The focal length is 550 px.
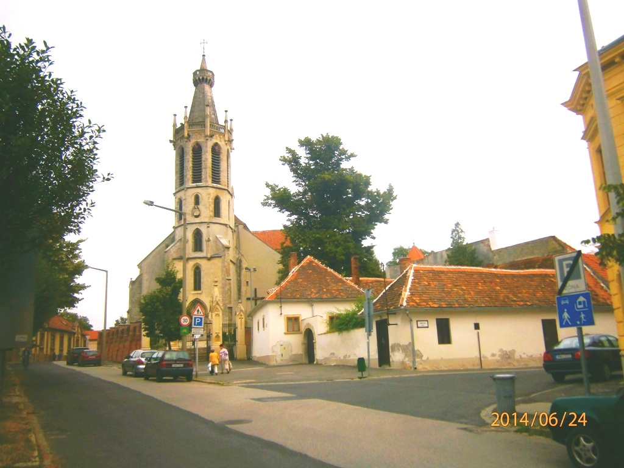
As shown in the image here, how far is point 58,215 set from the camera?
1555cm

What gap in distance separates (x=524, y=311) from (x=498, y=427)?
19020 mm

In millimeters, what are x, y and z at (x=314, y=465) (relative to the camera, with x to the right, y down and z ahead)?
(36, 3074, 7344)

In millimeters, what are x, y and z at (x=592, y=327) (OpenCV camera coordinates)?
(14427, 4809, 28406)

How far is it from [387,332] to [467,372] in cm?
563

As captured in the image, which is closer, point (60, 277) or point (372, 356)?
point (372, 356)

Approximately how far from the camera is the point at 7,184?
13.0 meters

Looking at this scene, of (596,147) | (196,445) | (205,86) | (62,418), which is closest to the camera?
(196,445)

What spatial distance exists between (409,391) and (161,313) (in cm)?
3098

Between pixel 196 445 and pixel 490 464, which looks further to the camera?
pixel 196 445

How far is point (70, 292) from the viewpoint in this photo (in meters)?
43.4

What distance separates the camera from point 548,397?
1280 cm

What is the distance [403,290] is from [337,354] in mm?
7167

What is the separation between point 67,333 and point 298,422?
251 ft

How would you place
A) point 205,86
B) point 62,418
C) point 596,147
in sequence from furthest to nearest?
point 205,86 → point 596,147 → point 62,418

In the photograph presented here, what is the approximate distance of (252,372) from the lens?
29.5m

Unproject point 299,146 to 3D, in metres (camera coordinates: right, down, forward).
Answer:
(-1.14, -8.00, 50.53)

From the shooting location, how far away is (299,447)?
27.7 ft

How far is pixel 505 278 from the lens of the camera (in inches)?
1179

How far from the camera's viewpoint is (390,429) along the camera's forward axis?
988cm

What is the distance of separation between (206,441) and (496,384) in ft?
17.6

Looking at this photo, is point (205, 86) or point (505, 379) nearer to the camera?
point (505, 379)

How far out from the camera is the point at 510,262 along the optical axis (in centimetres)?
4309
